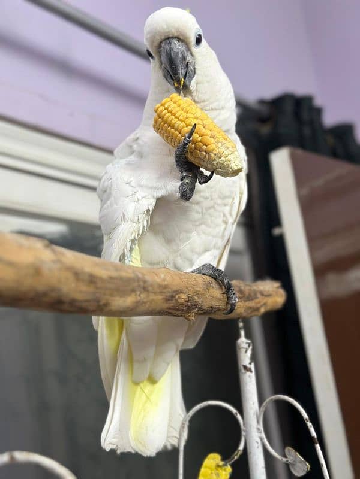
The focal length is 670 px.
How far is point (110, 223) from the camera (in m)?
0.63
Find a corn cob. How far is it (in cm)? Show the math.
Pixel: (203, 137)
Edges: (159, 103), (239, 172)
Size in the image = sqrt((239 - 159)^2 + (172 - 103)^2) = 106 px
Actual size: about 9.0 cm
Depth = focal length * actual size / size in the image = 670 * 9.0 / 106 = 56.9 cm
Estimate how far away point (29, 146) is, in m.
0.80
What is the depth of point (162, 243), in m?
0.67
